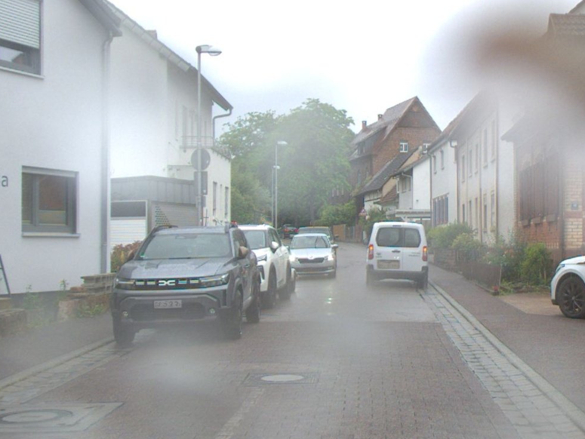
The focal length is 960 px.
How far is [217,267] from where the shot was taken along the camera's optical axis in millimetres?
13848

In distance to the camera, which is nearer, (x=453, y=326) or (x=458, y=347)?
(x=458, y=347)

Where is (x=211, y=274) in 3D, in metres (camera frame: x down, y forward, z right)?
(0.74, 13.70, -1.13)

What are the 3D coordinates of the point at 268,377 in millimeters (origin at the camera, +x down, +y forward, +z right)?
(1650, 10688, -261)

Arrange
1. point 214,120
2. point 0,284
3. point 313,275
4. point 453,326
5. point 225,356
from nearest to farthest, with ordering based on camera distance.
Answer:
point 225,356, point 453,326, point 0,284, point 313,275, point 214,120

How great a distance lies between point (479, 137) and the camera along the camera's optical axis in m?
43.7

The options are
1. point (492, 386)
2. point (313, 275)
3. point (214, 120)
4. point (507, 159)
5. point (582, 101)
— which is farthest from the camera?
point (214, 120)

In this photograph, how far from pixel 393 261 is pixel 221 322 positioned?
13.6 metres

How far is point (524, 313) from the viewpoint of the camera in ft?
57.9

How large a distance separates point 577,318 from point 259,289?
18.1ft

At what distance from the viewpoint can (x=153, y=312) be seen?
44.6 ft

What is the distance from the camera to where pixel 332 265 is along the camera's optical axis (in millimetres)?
32429

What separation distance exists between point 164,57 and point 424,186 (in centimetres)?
4422

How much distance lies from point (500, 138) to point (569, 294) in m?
19.9

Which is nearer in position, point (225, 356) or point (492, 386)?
point (492, 386)

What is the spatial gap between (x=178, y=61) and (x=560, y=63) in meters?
16.4

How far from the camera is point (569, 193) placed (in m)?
23.2

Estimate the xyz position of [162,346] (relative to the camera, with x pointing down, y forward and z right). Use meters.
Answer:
(1.76, 14.33, -1.89)

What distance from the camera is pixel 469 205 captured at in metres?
47.7

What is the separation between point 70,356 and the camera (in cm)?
1279

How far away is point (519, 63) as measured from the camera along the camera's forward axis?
35935 mm

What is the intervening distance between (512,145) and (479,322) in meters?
20.7
